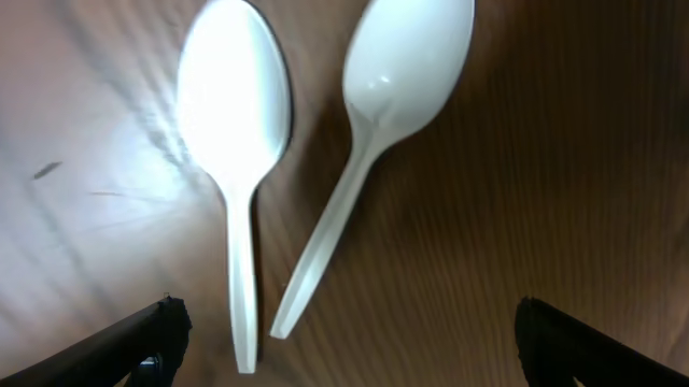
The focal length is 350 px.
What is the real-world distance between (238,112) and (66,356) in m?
0.086

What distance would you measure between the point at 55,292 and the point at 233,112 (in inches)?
4.96

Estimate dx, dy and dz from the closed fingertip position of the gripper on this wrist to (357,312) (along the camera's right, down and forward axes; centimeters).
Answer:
(0.6, 2.3, 7.1)

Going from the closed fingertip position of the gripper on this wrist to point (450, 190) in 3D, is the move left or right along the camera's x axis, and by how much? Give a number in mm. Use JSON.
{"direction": "right", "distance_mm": 42}

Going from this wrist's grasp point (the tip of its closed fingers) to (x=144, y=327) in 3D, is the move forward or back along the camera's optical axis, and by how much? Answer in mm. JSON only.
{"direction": "back", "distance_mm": 19}

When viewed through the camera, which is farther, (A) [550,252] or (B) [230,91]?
(A) [550,252]

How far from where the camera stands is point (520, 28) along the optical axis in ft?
0.375

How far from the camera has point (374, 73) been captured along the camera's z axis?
11.9 centimetres

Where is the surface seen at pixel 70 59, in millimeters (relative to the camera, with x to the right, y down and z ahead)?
(-94, -46, 117)

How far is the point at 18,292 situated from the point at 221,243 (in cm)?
10.2

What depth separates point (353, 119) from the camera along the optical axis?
4.95 inches

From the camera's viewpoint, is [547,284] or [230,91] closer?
[230,91]

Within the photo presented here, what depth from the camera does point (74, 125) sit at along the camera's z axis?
0.127 meters

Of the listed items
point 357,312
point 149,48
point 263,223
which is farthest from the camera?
point 357,312

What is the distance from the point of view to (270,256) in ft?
0.499

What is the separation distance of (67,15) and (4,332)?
0.520ft

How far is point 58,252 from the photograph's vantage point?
150mm

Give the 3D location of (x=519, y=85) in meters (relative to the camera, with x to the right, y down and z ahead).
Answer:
(0.060, -0.038, 0.122)

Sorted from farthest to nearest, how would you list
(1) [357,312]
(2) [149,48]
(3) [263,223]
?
(1) [357,312]
(3) [263,223]
(2) [149,48]

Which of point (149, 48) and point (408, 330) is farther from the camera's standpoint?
point (408, 330)

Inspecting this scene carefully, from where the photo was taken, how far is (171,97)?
12.3 centimetres

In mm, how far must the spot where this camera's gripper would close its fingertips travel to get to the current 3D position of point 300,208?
58

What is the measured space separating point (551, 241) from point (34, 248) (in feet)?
0.734

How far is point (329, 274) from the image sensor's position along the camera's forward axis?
0.157 meters

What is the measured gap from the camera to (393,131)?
12.7cm

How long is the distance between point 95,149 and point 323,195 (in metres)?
0.088

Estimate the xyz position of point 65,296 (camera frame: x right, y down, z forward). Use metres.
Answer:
(-0.131, 0.047, 0.161)
